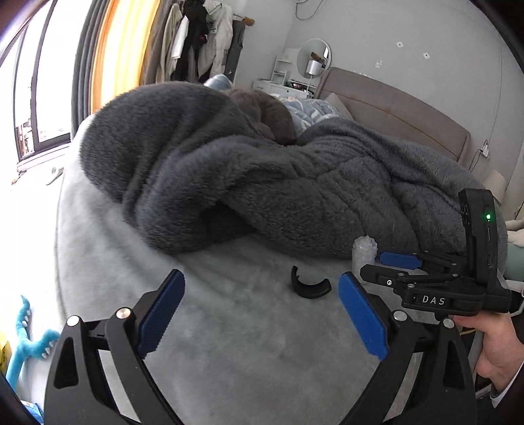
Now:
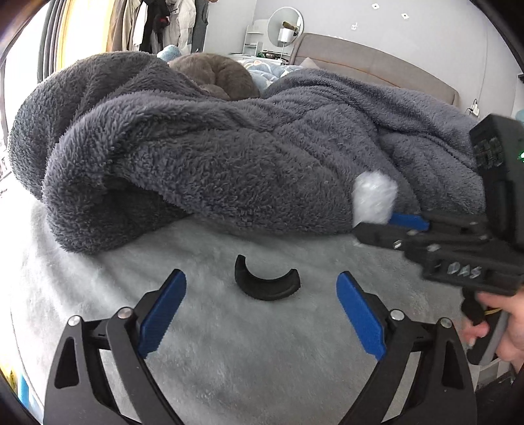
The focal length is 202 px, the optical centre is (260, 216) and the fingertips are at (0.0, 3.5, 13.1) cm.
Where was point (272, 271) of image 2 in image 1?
[311, 279]
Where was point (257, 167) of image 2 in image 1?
[313, 209]
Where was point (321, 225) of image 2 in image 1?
[345, 251]
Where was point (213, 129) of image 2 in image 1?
[288, 179]
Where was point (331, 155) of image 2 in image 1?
[356, 202]
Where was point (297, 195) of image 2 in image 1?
[333, 229]
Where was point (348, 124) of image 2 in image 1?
[369, 176]
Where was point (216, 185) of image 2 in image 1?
[292, 219]
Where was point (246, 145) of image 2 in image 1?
[306, 192]
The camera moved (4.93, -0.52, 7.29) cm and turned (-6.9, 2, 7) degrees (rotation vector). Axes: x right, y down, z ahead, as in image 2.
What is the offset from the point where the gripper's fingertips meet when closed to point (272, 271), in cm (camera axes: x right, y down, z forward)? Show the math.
In image 1: (311, 279)
Lens distortion: too large to triangulate
Estimated depth ≈ 16.4 cm
Right of the camera = (x − centre x) × depth ÷ focal length = (272 − 260) × 16.4 ÷ 202 = 1.0 cm
Down from the camera = (y − centre y) × depth ÷ focal length = (271 − 216) × 16.4 ÷ 202 = 4.5 cm
Offset = (right, down, depth) − fingertips = (1.0, 4.5, 16.4) − (0.0, 3.5, 13.1) = (1.0, 1.0, 3.3) cm
Between the fingers? no
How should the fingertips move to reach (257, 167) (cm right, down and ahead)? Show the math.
In image 1: (313, 209)
Lens distortion: small
With the camera's turn undone = (313, 209) rotated by (6.9, -2, -7) degrees = (303, 179)
Parallax in x = 303 − 257 = 46 px
Pixels from centre = 303 − 260 = 43 px
Depth = (focal length × move right − pixels from centre × move ahead) ÷ parallax = (202 × 4.93 − 43 × 7.29) ÷ 46 = (995.86 − 313.47) ÷ 46 = 682.39 ÷ 46 = 14.8 cm
Right of the camera = (x − centre x) × depth ÷ focal length = (257 − 260) × 14.8 ÷ 202 = -0.2 cm
Down from the camera = (y − centre y) × depth ÷ focal length = (167 − 216) × 14.8 ÷ 202 = -3.6 cm
Offset = (right, down, depth) − fingertips = (-0.2, -3.6, 14.8) − (0.0, 3.5, 13.1) = (-0.2, -7.1, 1.7) cm
Between the fingers? no
